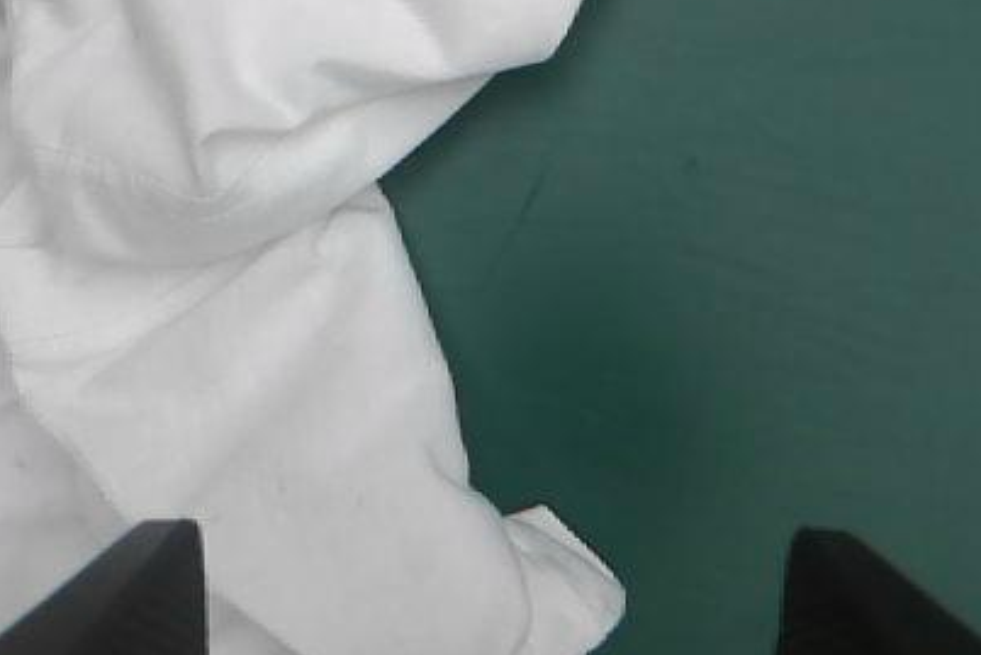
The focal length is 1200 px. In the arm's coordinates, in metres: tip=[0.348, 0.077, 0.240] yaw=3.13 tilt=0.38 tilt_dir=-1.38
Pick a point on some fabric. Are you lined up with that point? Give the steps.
Fabric: pixel (79, 47)
Spot straight below the gripper: (534, 438)
Error right in the picture ≈ -0.097 m
Error up in the picture ≈ 0.084 m
Picture right, in the arm's axes = (cos(yaw), sin(yaw)) = (cos(3.13), sin(3.13)) = (-1.000, 0.012)
Picture up, in the arm's axes = (-sin(yaw), cos(yaw)) = (-0.012, -1.000)
Move = error right × picture right + error up × picture up = -0.097 × (-1.000, 0.012) + 0.084 × (-0.012, -1.000) = (0.096, -0.085) m
Target = tip + move = (0.348, 0.077) + (0.096, -0.085) = (0.444, -0.008) m
Distance to move = √(0.096² + (-0.085)²) = 0.128 m
Lined up (within 0.02 m)? 0.128 ≥ 0.02, so no
